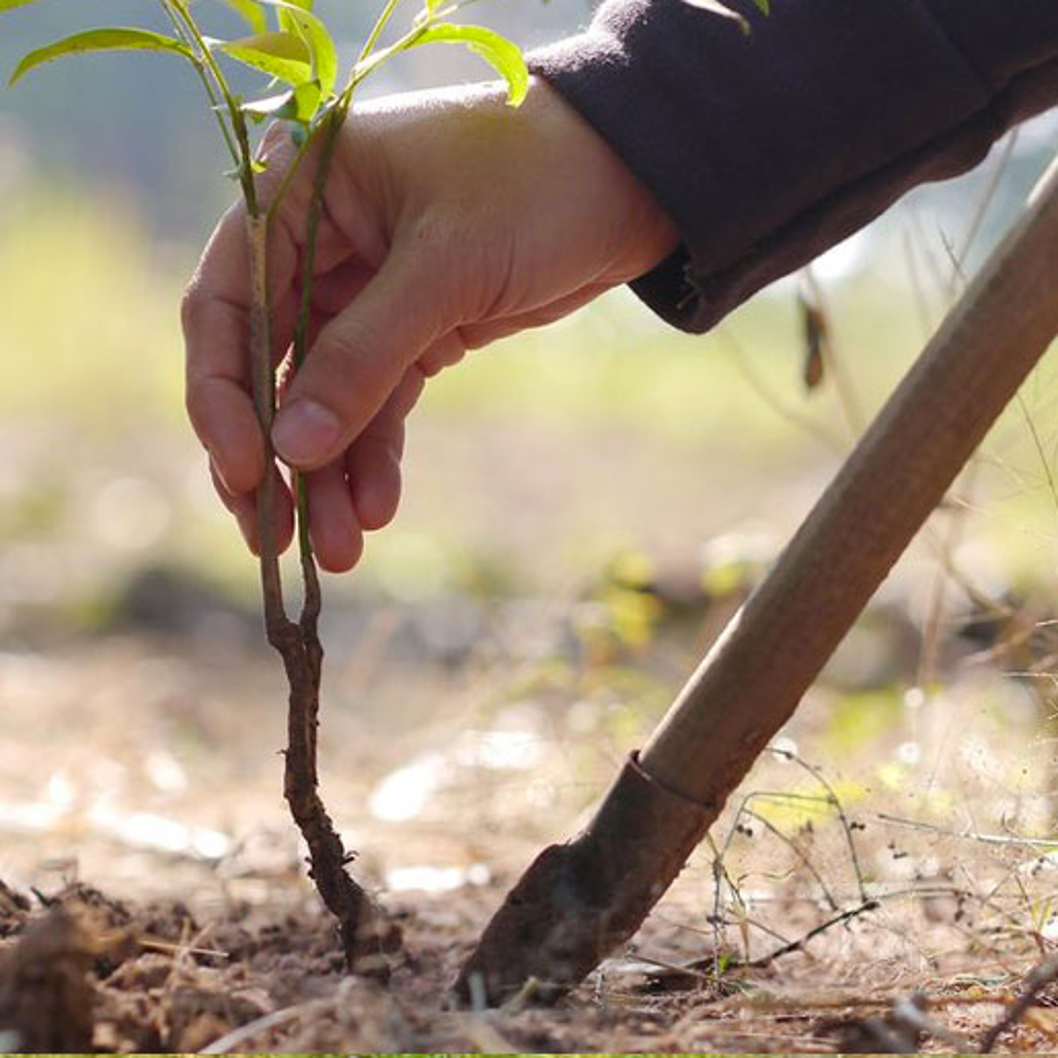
Depth estimate for the plant root, please. Answer: approximately 78.6cm
Please compute the straight-line distance between the plant root at (313, 814) and pixel (1024, 342). Answer: approximately 27.0cm
What's the camera depth reading for pixel (824, 132)? Answer: approximately 81.6cm
